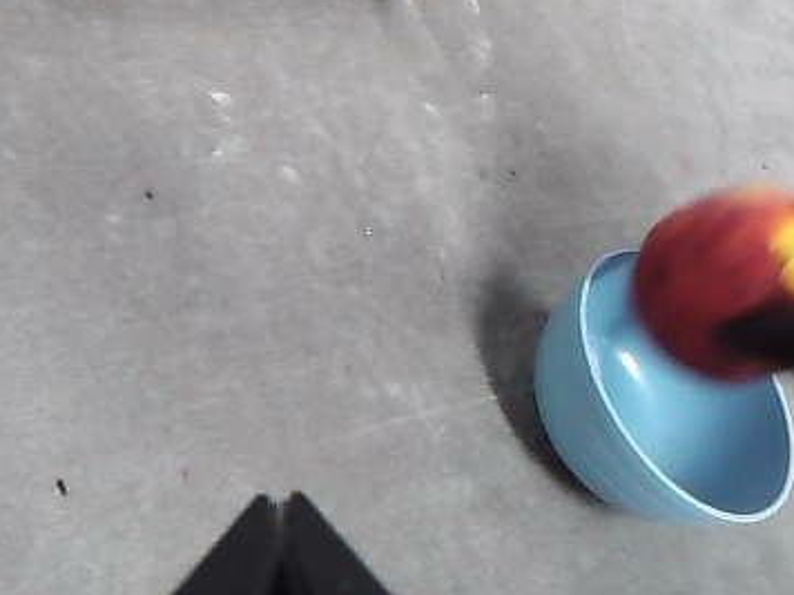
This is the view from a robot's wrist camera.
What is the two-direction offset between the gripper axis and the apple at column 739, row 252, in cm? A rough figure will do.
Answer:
It's 15 centimetres to the right and 4 centimetres down.
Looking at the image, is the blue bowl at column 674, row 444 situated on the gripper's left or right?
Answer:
Right, as far as I can tell.
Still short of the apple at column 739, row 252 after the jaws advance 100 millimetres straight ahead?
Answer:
yes
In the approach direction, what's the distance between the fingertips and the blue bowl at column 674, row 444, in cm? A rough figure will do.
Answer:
About 30 centimetres, forward only.
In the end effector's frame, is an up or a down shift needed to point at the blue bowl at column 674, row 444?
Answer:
Go down.
